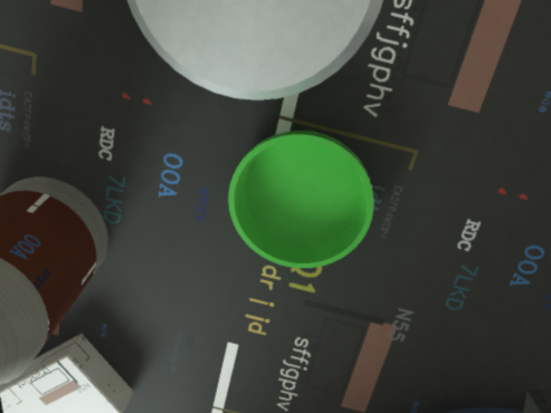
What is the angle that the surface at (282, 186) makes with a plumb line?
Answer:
90 deg
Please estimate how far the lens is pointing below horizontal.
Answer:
65 deg
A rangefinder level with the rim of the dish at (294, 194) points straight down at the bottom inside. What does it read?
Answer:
1.1 cm
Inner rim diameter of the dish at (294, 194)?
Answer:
5.2 cm
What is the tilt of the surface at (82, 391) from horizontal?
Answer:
0 deg
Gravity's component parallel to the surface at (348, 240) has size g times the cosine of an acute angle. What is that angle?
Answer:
12 deg
